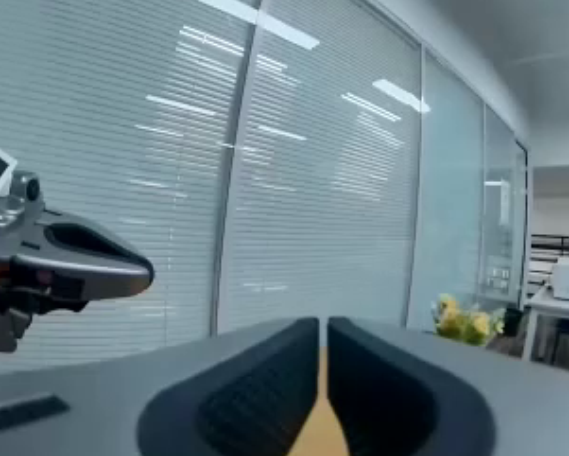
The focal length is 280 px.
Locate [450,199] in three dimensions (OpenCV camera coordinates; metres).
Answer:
(1.160, -0.171, 1.788)

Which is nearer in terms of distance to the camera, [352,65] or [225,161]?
[225,161]

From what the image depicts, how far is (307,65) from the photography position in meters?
1.043

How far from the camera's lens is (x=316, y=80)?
1077 millimetres

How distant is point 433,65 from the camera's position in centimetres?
155.5

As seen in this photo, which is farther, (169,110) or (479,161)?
(479,161)

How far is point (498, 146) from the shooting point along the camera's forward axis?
7.715 ft

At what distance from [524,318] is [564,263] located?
71.98 inches

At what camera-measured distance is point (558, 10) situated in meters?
1.668

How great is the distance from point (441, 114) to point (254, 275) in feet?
5.249

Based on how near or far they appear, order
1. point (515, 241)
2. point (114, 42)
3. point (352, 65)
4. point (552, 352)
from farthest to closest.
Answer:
point (515, 241) → point (552, 352) → point (352, 65) → point (114, 42)

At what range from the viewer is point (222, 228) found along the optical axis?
94.8 centimetres

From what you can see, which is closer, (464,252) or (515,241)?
(464,252)

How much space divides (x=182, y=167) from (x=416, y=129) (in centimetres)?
133.0

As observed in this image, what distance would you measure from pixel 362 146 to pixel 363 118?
0.142 metres

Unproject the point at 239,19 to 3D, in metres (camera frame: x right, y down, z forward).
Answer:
(-0.185, -0.743, 0.867)

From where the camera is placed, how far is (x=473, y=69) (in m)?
1.926

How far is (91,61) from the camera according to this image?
2.163ft

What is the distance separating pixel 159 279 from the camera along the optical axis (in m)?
0.873

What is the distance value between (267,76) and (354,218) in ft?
2.367

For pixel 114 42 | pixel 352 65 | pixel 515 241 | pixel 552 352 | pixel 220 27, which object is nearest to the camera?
pixel 114 42

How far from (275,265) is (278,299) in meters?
0.136

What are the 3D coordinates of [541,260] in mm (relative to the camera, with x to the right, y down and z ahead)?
(4833, 820, 4243)
